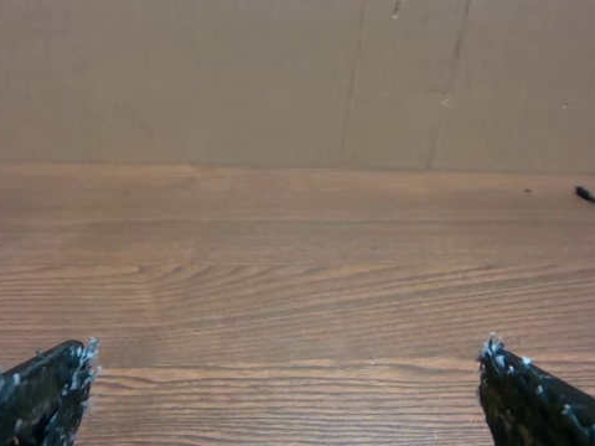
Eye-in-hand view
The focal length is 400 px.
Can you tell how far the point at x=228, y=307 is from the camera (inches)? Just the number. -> 13.8
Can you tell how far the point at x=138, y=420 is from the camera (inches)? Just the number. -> 10.1
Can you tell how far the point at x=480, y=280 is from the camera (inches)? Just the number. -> 16.1
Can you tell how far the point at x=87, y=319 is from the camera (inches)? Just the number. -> 12.9
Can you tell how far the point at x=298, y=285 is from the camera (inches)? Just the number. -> 15.0
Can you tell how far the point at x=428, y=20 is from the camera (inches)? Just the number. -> 21.6
